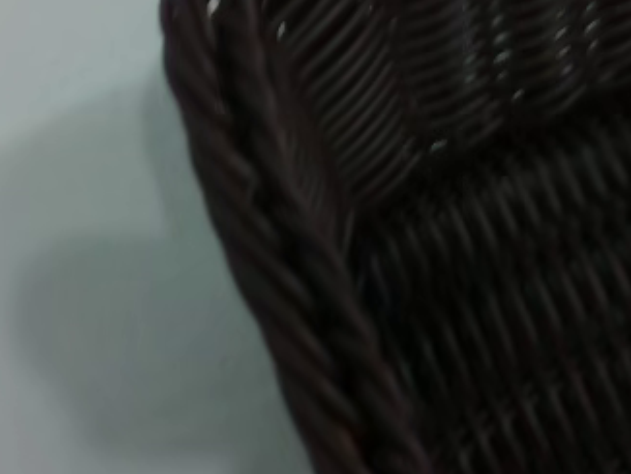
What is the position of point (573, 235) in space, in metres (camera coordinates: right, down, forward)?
(0.073, -0.001, 0.338)

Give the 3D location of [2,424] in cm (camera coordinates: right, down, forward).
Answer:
(-8.5, 5.1, 32.1)

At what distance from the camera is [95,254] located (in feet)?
1.105

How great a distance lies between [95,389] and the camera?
1.064ft

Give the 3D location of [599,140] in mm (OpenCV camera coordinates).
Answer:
(82, -28, 348)

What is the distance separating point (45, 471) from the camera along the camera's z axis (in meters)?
0.317

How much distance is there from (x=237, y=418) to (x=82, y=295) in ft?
0.187

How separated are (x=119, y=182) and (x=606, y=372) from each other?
147 mm

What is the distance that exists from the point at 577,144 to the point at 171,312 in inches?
5.02

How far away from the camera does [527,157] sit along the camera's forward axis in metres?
0.347

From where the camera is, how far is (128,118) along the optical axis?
0.350 meters

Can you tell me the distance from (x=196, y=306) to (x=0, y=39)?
0.106 m

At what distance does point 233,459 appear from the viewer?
1.044ft

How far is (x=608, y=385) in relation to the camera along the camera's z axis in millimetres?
323

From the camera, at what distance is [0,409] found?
32.2 cm

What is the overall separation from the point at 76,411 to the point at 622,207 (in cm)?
16.3

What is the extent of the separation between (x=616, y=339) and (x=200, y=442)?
0.382 feet

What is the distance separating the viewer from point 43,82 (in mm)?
354
